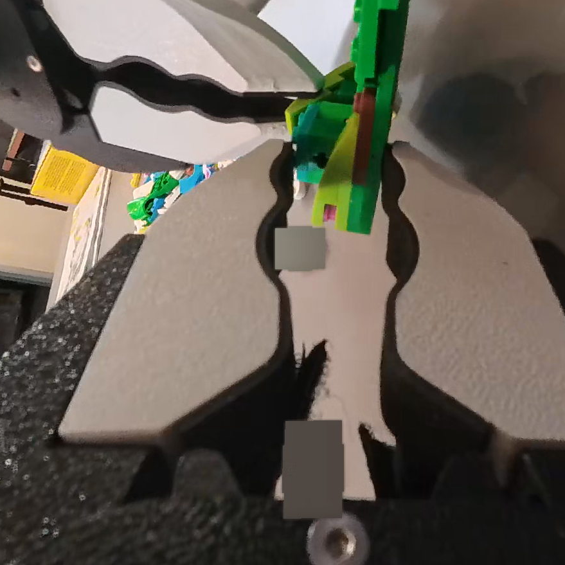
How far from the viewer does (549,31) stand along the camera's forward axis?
12.7 cm

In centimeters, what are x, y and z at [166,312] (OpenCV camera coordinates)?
(-1.7, 0.4, 8.3)

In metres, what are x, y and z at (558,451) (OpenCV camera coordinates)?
(0.033, 0.019, 0.064)

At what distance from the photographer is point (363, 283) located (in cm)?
18.0

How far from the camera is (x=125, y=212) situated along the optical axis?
19.33 inches

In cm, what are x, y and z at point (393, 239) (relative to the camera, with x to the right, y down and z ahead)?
(2.3, -0.9, 10.4)

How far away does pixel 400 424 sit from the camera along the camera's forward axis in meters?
0.080

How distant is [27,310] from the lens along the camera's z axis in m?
4.188

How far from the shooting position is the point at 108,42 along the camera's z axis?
156mm

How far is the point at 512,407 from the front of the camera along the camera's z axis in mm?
68

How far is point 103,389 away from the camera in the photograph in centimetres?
7.4

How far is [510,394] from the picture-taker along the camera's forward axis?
69mm
